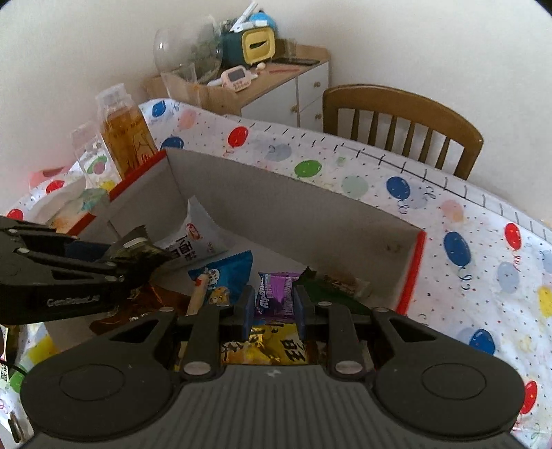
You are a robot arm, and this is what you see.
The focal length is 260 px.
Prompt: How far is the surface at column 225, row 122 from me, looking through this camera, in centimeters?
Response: 45

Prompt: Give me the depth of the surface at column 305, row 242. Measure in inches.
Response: 10

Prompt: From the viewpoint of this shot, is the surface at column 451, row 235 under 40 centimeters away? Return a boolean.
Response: True

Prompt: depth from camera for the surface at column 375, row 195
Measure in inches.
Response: 13

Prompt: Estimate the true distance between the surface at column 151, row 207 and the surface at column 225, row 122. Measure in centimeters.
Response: 25

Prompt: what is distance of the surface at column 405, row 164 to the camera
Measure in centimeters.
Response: 37

